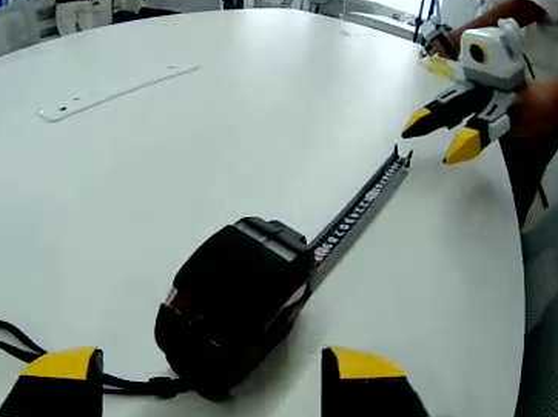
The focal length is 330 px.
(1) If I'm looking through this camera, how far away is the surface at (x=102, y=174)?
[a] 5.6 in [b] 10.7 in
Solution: b
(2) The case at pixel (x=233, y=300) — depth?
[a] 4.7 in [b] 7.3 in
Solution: a
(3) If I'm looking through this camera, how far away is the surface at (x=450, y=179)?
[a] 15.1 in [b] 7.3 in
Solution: a
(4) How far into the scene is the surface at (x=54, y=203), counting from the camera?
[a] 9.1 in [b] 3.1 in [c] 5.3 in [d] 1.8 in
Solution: a
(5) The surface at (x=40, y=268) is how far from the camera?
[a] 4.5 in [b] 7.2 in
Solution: b
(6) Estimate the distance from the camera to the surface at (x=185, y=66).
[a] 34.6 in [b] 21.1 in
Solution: b
